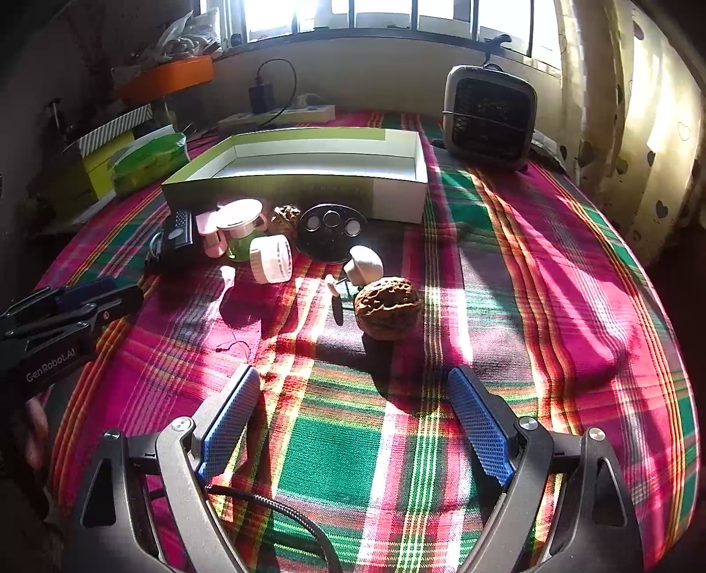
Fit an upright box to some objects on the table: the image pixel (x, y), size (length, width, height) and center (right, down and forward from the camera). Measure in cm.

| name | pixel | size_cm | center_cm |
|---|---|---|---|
| brown walnut | [386, 308] | [3.0, 2.0, 2.7] | [1.6, 1.4, 12.5] |

